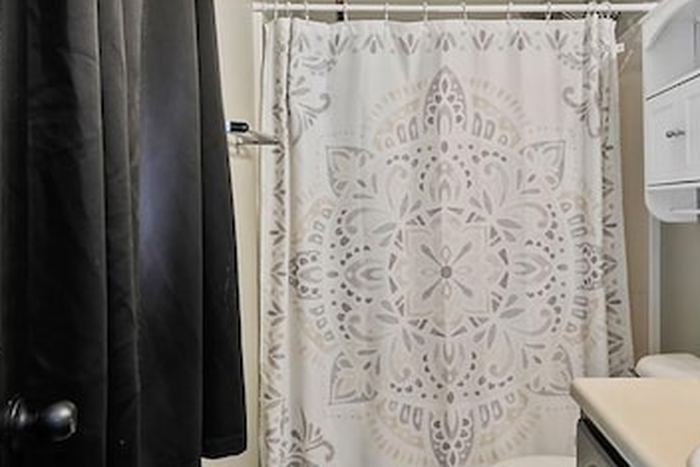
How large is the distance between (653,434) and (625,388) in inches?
10.0

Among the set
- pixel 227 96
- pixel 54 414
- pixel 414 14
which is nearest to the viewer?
pixel 54 414

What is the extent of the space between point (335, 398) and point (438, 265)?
0.60 metres

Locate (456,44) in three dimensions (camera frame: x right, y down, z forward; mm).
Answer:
(376, -653, 2216)

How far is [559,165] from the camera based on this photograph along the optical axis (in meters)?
2.19

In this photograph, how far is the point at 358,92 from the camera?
2268 millimetres

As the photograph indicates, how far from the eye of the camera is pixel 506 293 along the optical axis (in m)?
2.20

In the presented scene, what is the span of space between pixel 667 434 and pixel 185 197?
0.93 m

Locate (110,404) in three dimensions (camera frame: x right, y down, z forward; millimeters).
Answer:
(-324, 237, 924)

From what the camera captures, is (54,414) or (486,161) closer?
(54,414)

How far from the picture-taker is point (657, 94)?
1.79 meters

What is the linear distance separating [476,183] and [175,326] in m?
1.30

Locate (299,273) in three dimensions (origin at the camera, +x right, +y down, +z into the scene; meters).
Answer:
(-0.17, 0.14, 2.26)

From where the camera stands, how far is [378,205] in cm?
225

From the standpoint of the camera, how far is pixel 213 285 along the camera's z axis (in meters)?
1.33

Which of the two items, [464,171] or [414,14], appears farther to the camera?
[414,14]

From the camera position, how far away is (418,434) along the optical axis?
2.26 m

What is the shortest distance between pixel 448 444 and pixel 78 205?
174 centimetres

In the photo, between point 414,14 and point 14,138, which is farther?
point 414,14

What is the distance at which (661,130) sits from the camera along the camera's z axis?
5.77ft

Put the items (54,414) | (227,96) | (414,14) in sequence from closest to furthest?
(54,414), (227,96), (414,14)

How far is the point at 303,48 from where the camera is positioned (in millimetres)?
2278

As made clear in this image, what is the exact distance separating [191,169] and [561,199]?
4.58ft
